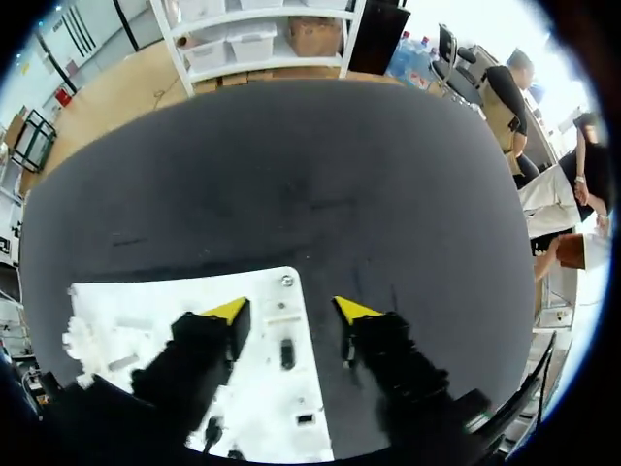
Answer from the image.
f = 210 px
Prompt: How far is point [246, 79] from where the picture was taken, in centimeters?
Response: I'd say 103 cm.

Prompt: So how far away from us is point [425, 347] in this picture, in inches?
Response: Its depth is about 6 in.

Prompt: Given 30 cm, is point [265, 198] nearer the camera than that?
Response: yes

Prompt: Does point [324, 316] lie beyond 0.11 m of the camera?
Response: yes

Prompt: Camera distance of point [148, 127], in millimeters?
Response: About 192 mm.

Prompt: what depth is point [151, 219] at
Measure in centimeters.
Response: Maybe 17 cm.

